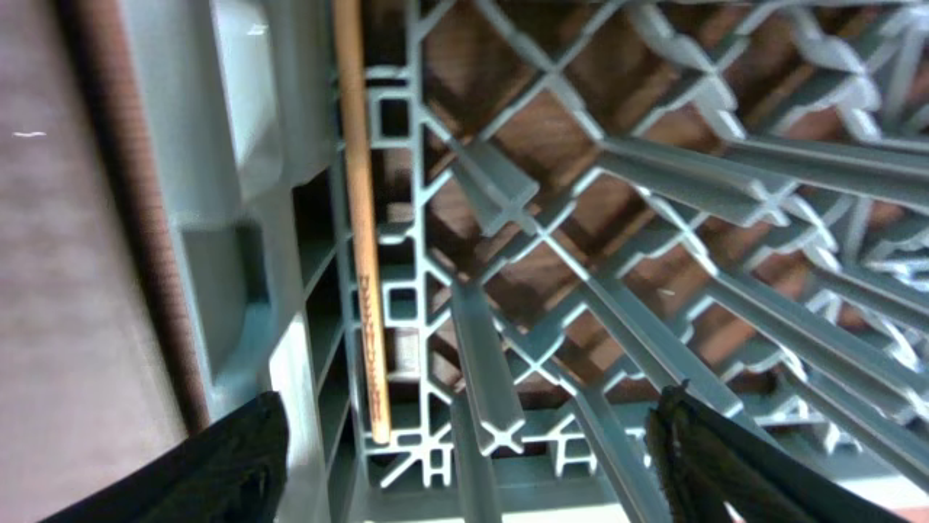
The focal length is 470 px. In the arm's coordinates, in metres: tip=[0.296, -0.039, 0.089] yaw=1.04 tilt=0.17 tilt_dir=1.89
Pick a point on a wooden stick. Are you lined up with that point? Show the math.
Wooden stick: at (353, 130)
Spot straight below the gripper: (435, 281)
Offset right in the picture ≈ -0.025 m
Offset up in the picture ≈ 0.056 m
Picture right, in the arm's axes = (cos(yaw), sin(yaw)) = (cos(1.04), sin(1.04)) = (0.506, 0.862)
Picture up, in the arm's axes = (-sin(yaw), cos(yaw)) = (-0.862, 0.506)
Move = offset right × picture right + offset up × picture up = -0.025 × (0.506, 0.862) + 0.056 × (-0.862, 0.506) = (-0.061, 0.007) m
Target = tip + move = (0.296, -0.039) + (-0.061, 0.007) = (0.235, -0.032) m
Distance to move = √((-0.061)² + 0.007²) = 0.061 m
Lined up (within 0.02 m)? 0.061 ≥ 0.02, so no
